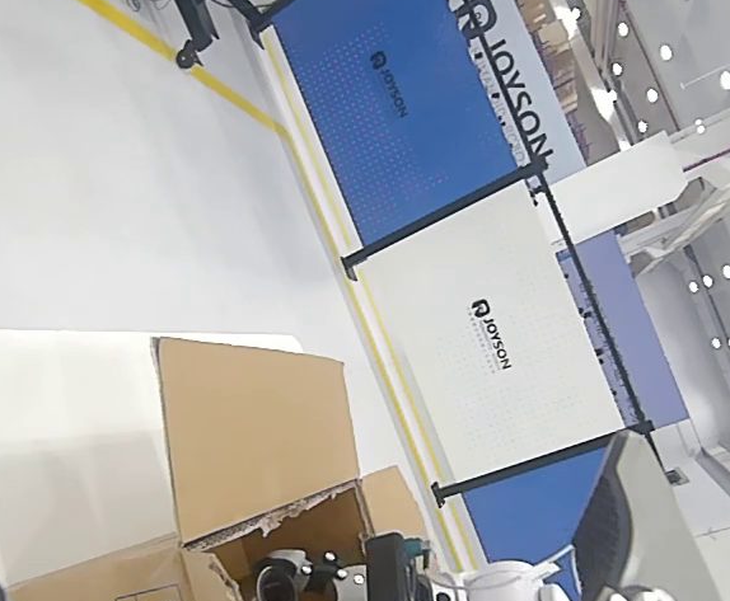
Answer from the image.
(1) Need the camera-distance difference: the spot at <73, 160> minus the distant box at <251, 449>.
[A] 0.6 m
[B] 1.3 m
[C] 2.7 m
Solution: B
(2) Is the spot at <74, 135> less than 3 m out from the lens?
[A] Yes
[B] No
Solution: A
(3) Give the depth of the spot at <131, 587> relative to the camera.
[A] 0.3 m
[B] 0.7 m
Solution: A
